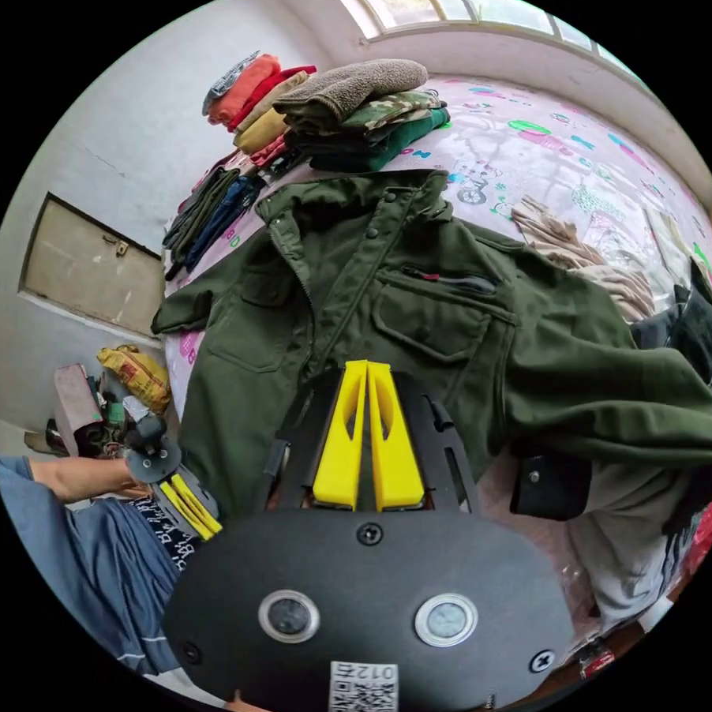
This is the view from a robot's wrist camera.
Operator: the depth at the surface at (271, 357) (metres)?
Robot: I'd say 0.415 metres.
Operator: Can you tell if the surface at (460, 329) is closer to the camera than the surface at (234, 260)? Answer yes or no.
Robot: Yes.
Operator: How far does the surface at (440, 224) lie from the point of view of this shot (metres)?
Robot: Its depth is about 0.325 metres.
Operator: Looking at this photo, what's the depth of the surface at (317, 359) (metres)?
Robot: Depth: 0.385 metres.
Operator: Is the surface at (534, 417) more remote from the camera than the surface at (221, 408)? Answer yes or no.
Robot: No.
